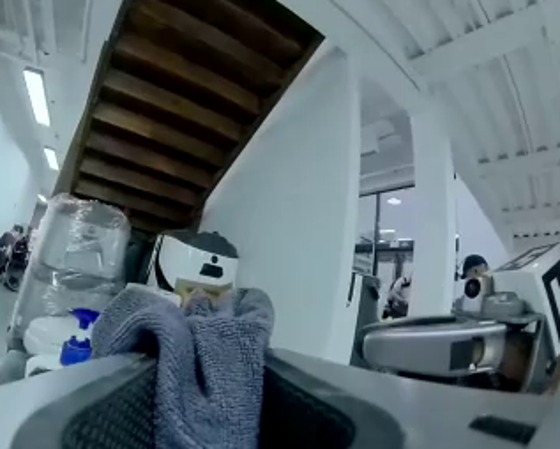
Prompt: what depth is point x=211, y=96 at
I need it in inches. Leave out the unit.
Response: 72

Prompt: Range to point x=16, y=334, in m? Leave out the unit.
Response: 0.89

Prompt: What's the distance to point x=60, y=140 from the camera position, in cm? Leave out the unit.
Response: 308

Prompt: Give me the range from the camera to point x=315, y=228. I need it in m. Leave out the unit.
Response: 1.52

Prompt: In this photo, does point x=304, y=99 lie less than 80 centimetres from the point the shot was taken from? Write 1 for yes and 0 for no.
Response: 0

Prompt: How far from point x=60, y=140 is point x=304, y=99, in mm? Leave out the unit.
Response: 3732

